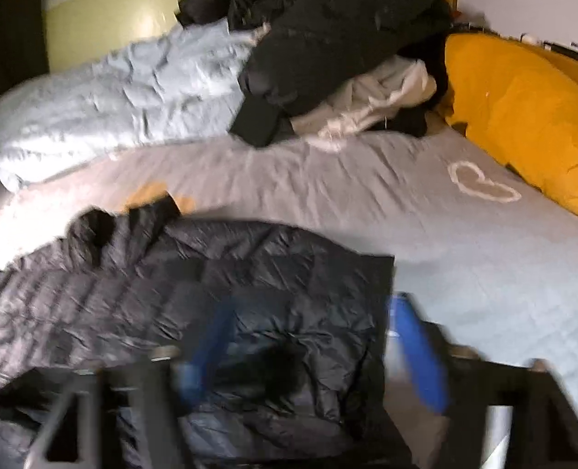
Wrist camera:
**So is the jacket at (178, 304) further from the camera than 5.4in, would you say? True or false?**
True.

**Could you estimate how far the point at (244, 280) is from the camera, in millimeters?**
236mm, roughly.

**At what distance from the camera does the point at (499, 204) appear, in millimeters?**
317mm, roughly.

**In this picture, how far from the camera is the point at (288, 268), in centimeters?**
23.6cm.

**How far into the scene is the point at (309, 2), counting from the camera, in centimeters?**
About 40.6cm.

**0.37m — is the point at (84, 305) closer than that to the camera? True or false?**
True.

